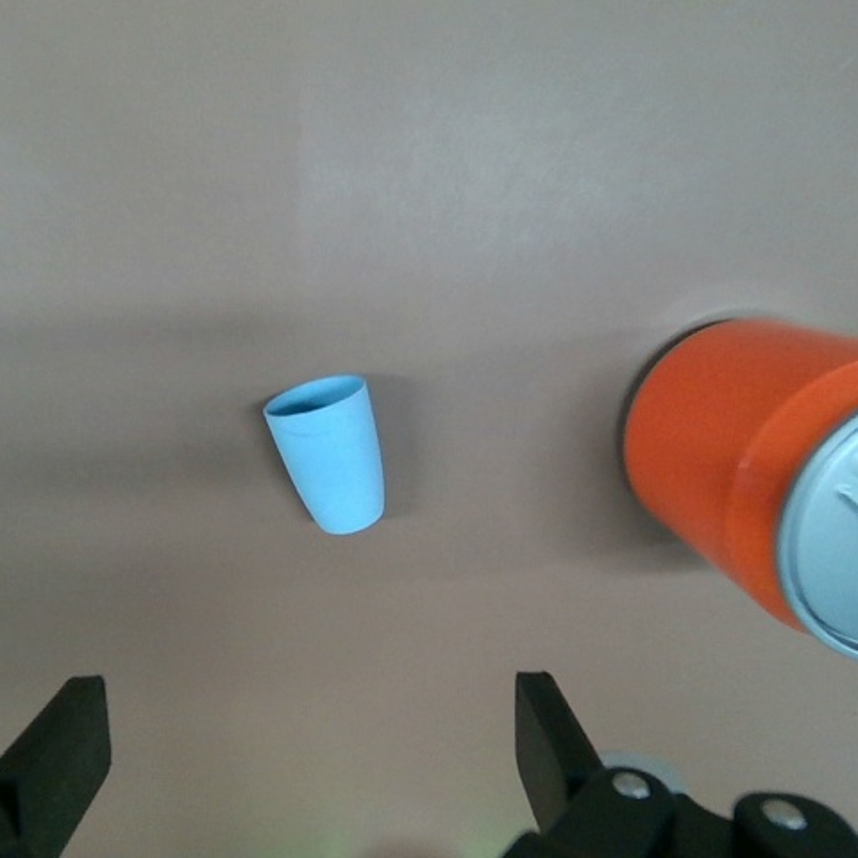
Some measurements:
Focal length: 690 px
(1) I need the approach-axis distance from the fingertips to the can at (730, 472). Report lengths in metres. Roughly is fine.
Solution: 0.24
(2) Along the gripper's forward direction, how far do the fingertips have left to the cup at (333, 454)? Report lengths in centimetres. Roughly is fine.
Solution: 33
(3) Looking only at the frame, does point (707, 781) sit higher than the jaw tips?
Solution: no
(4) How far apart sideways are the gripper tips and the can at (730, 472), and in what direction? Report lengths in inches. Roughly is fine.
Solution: 9 to the right
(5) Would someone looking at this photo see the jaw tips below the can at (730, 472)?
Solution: yes
